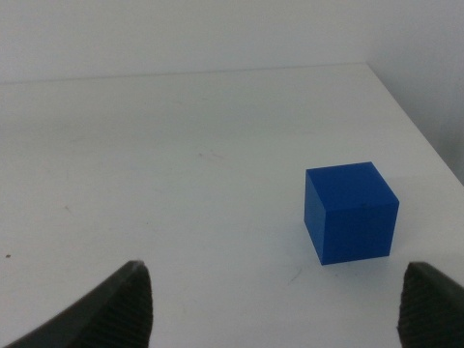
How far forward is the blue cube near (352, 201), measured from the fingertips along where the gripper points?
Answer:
6.5 in
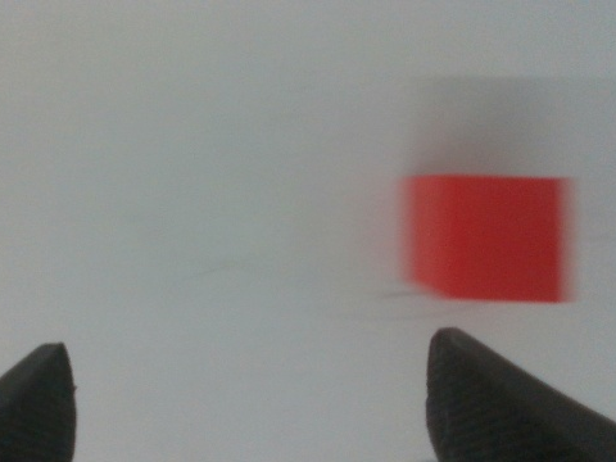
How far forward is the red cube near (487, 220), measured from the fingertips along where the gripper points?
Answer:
3.6 in
